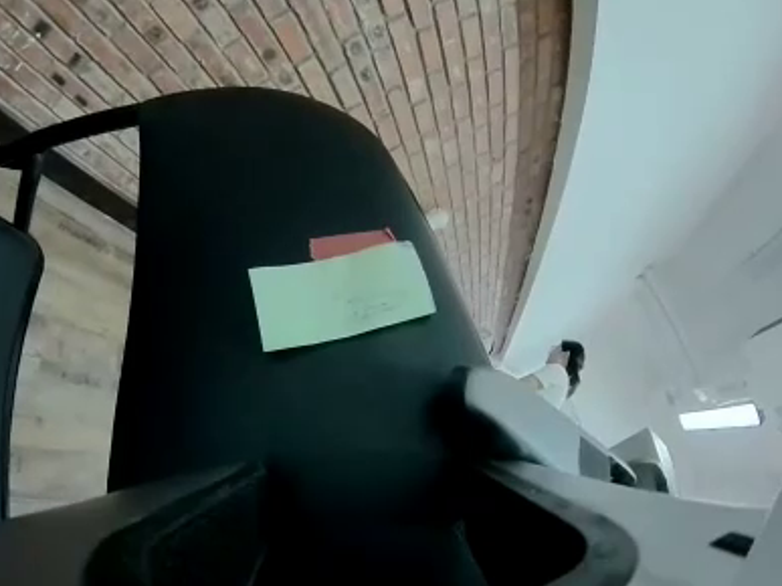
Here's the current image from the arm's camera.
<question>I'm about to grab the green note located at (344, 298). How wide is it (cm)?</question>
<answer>Approximately 3.5 cm.</answer>
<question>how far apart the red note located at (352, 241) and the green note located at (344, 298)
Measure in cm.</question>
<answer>Roughly 3.2 cm in a straight line.</answer>
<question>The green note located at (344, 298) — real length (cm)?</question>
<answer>around 7.2 cm</answer>
